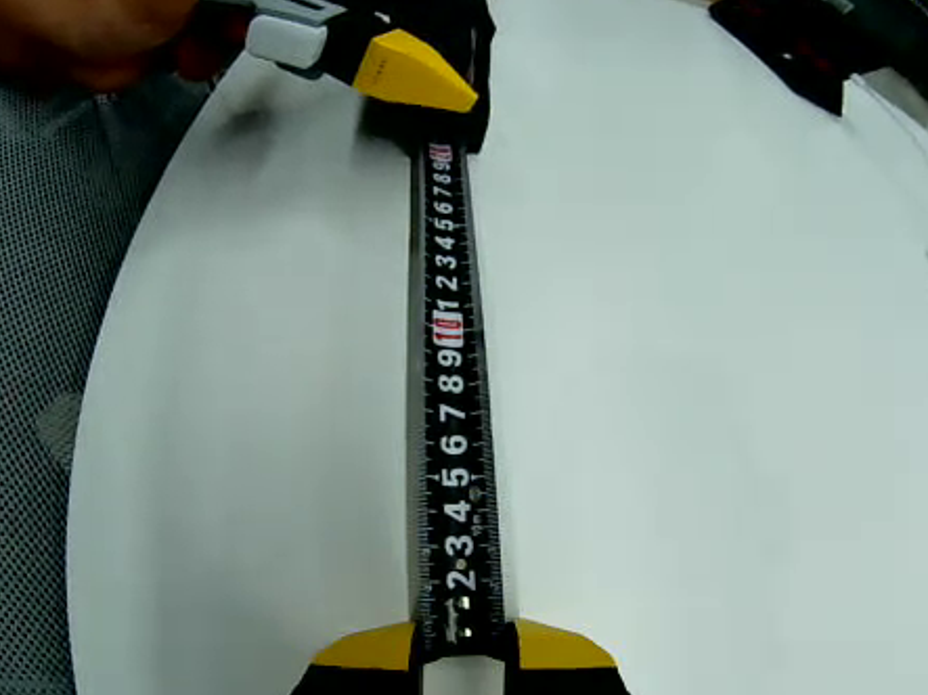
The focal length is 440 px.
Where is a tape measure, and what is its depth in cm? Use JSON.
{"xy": [461, 593], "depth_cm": 10.8}
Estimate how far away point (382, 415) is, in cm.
14.6
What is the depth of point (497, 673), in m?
0.12
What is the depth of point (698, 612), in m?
0.12
